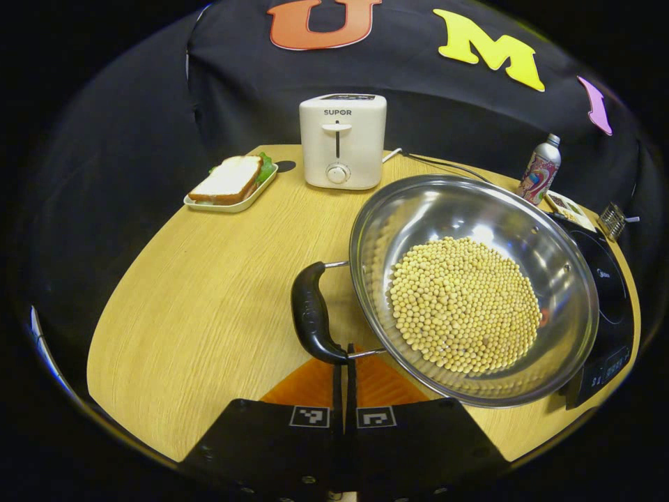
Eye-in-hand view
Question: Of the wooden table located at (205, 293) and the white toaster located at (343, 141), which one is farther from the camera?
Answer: The white toaster.

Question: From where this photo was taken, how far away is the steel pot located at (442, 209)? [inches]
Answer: Roughly 9.5 in.

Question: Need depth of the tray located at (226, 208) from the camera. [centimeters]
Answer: Roughly 29.0 cm.

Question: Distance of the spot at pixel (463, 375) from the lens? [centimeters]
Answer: Roughly 13.9 cm.

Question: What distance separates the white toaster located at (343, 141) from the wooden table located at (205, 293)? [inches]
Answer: Roughly 10.5 in.

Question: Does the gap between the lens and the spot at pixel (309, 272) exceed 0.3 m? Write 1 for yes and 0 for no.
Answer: 0

